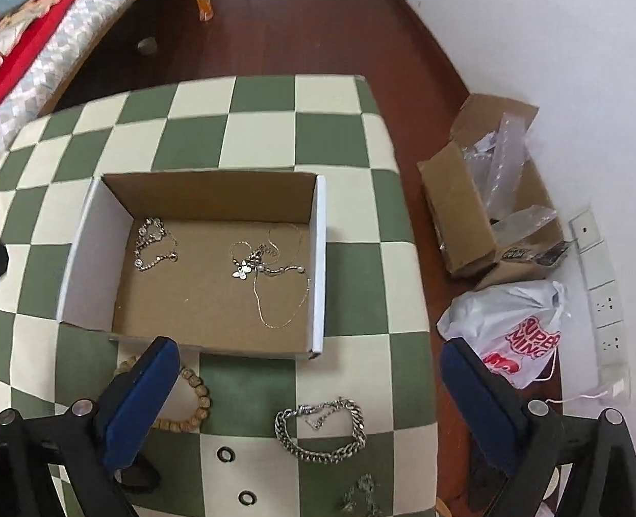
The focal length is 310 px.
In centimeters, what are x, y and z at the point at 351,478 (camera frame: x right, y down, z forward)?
(2.7, 17.5, 20.4)

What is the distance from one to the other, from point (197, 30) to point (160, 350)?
1.59m

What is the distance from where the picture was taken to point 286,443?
21.0 cm

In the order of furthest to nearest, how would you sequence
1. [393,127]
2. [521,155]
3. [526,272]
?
[393,127] → [521,155] → [526,272]

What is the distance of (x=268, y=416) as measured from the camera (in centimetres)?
21.9

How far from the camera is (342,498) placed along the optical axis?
0.20m

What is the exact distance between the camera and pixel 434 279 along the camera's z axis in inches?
29.89

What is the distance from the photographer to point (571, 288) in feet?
1.91

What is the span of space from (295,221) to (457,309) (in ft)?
1.78

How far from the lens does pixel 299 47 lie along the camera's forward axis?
1.08m

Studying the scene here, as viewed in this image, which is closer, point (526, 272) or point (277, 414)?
point (277, 414)

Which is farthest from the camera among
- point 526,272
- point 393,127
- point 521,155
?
point 393,127

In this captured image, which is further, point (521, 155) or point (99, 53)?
point (99, 53)

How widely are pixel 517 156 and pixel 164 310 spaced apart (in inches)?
32.88

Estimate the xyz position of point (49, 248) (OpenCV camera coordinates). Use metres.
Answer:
(-0.288, -0.008, 0.246)

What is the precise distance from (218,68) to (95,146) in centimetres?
91.8

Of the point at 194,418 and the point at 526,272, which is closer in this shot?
the point at 194,418

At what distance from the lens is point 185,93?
1.095ft

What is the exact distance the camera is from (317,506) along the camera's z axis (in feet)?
0.63

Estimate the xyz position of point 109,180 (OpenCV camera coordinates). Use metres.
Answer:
(-0.168, -0.062, 0.209)

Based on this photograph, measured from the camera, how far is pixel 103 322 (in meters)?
0.21

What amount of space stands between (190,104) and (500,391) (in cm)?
39.5

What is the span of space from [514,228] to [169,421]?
785mm
